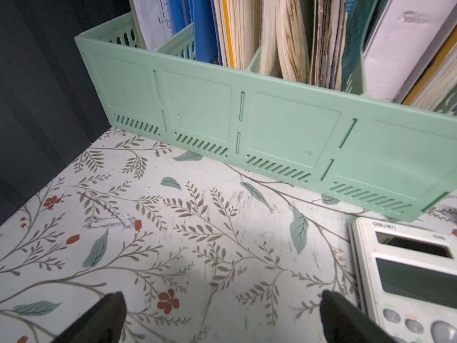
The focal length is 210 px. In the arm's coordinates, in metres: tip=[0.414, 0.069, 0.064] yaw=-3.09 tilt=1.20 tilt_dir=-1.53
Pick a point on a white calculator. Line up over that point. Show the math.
White calculator: pixel (424, 295)
Where the gripper would land: (217, 325)
Offset right in the image ≈ 0.132 m
Offset up in the image ≈ 0.013 m
Image right, in the arm's axes = (cos(yaw), sin(yaw)) = (cos(-3.09), sin(-3.09)) = (-0.999, -0.052)
Image up, in the arm's axes = (-sin(yaw), cos(yaw)) = (0.052, -0.999)
Move = offset right × image right + offset up × image up = 0.132 × (-0.999, -0.052) + 0.013 × (0.052, -0.999) = (-0.131, -0.020) m
New position = tip + move = (0.414, 0.069) + (-0.131, -0.020) = (0.283, 0.049) m
Distance to move = √((-0.131)² + (-0.020)²) = 0.133 m
Lined up to begin with (within 0.02 m)? 0.133 ≥ 0.02, so no
